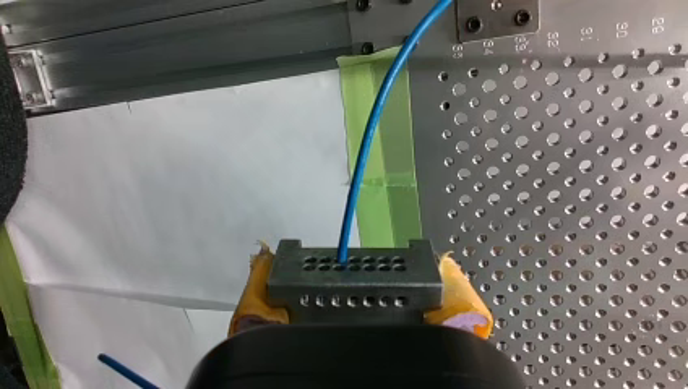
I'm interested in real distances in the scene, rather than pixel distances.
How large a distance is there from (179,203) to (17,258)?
21.5 centimetres

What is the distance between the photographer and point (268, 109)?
1.253 ft

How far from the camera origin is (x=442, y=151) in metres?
0.355

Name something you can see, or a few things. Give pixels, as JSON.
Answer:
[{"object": "connector", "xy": [357, 271]}]

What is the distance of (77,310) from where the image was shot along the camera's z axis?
0.505 metres

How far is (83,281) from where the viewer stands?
49.7 cm

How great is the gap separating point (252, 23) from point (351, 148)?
12.0cm

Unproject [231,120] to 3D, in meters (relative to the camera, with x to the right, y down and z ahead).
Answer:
(-0.092, -0.070, 0.393)

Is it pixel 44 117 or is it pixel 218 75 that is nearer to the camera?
pixel 218 75

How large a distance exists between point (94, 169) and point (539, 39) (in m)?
0.383

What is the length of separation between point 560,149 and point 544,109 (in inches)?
1.18

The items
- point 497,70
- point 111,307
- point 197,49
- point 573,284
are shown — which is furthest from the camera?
point 111,307

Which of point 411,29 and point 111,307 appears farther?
point 111,307

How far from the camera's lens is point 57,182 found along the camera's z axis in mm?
463

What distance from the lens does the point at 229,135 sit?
1.303 ft

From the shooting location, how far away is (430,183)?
0.364 m

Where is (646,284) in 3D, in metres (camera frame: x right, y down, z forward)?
(0.211, 0.054, 0.344)

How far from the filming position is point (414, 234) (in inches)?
14.93
